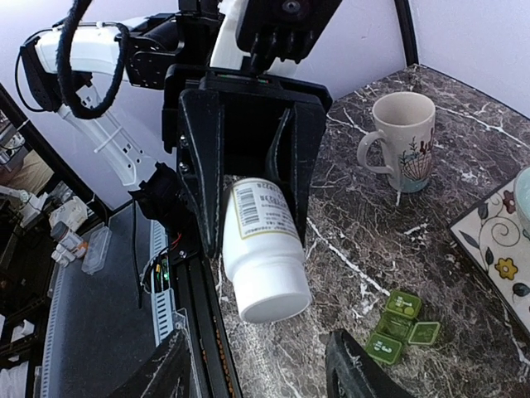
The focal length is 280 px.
the floral mug side-to-side offset from the jaws	0.19 meters right
Image up/down needed from the gripper's centerline for the floral mug	Up
the patterned tile side-to-side offset from the jaws	0.32 meters right
